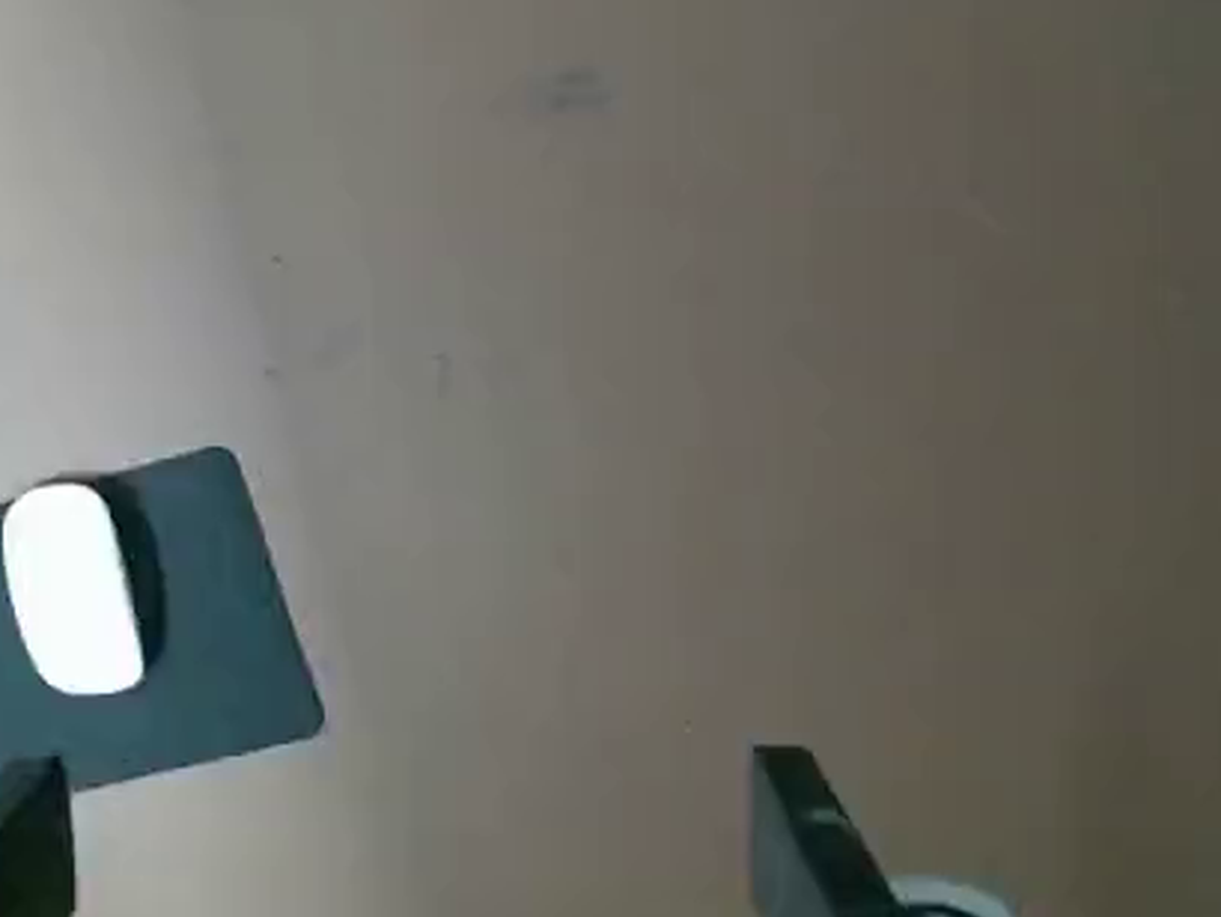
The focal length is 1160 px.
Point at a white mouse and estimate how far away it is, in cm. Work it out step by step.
Location: (67, 567)
Opposite edges: (49, 487), (91, 695)
Apparent size = √((91 − 49)² + (695 − 487)²) = 212 px
Physical size ≈ 11.0 cm
Distance from the camera = focal length × physical size / apparent size = 1160 × 11.0 / 212 = 60.2 cm
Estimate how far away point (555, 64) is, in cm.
53.4
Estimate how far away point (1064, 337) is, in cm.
54.3
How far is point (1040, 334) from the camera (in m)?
0.54
